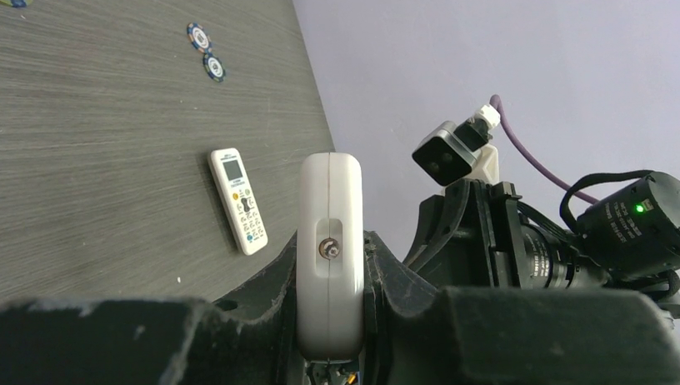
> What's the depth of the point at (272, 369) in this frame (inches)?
2.6
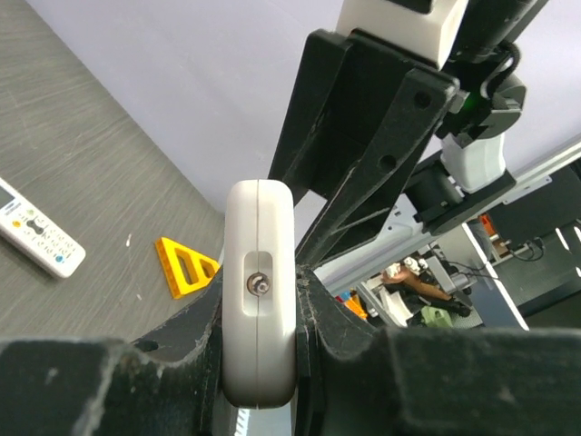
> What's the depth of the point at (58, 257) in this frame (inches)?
15.7
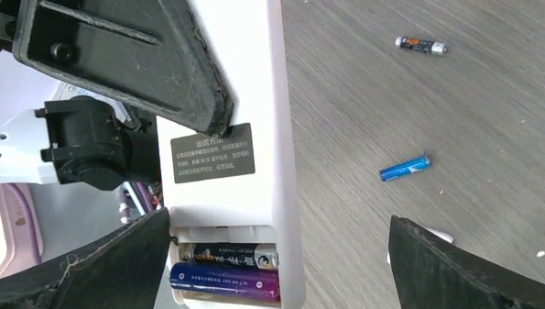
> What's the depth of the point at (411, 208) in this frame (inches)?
12.8
